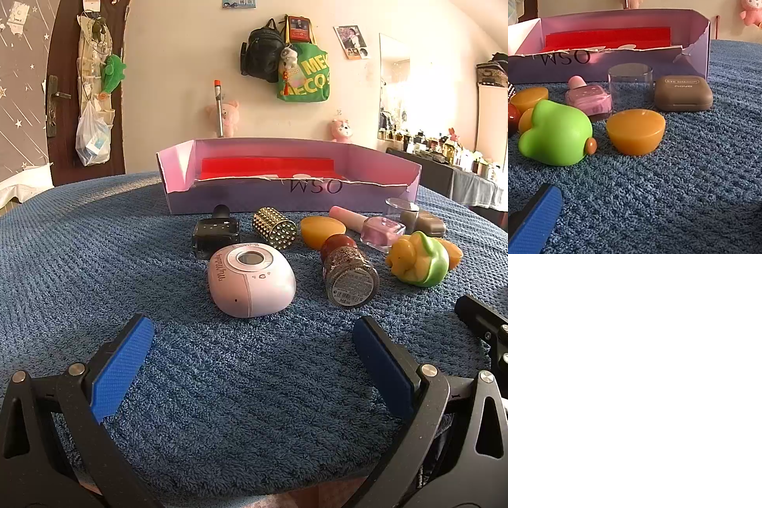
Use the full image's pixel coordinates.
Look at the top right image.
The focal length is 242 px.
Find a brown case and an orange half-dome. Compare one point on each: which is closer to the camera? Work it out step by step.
Brown case: at (683, 93), depth ≈ 19.3 cm
Orange half-dome: at (636, 130), depth ≈ 14.3 cm
Compare the depths: 14.3 < 19.3
Answer: orange half-dome
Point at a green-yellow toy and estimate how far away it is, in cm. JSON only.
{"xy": [555, 133], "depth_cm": 12.1}
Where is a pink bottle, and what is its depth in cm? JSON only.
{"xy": [588, 97], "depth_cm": 18.1}
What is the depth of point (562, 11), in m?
1.409
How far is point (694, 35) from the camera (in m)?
0.368
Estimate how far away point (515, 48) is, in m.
0.355
